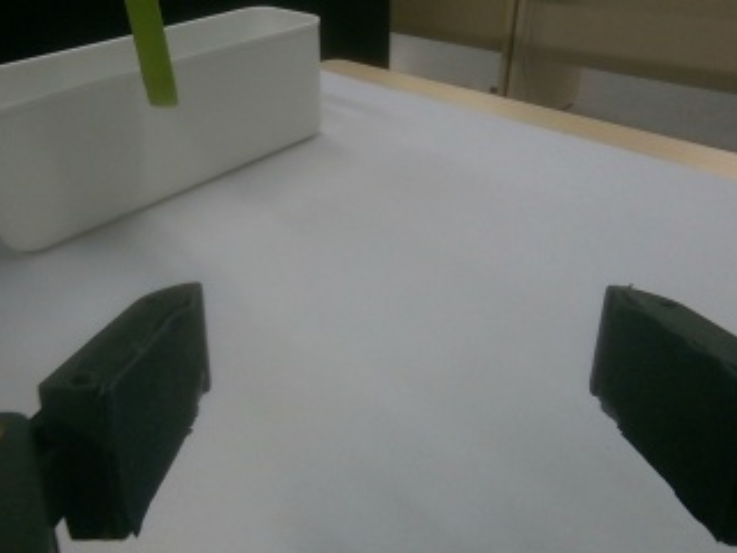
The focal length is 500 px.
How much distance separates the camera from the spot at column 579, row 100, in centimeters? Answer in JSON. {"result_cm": 221.9}
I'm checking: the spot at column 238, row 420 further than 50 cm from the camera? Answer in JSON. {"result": false}
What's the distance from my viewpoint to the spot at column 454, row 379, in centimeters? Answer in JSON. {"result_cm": 23.2}
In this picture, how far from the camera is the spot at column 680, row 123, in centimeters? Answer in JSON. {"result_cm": 202.0}
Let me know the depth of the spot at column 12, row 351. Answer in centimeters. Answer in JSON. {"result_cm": 25.6}
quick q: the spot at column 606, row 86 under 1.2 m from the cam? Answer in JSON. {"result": false}
